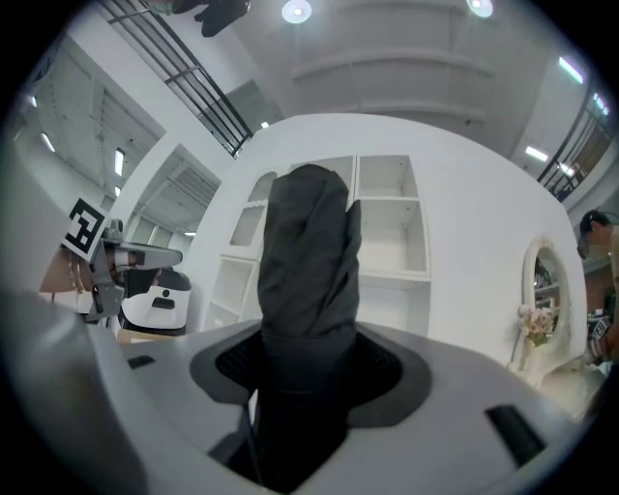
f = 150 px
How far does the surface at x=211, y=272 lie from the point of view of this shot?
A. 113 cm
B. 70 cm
A
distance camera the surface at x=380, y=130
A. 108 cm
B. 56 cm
A
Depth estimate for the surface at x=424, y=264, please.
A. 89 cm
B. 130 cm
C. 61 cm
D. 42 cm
D
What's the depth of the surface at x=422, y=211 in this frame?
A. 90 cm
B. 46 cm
B
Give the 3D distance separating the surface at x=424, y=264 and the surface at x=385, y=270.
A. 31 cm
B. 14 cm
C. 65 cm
B
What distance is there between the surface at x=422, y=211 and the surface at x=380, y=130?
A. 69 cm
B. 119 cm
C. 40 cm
B
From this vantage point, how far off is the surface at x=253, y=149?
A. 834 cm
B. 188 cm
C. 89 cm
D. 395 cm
B
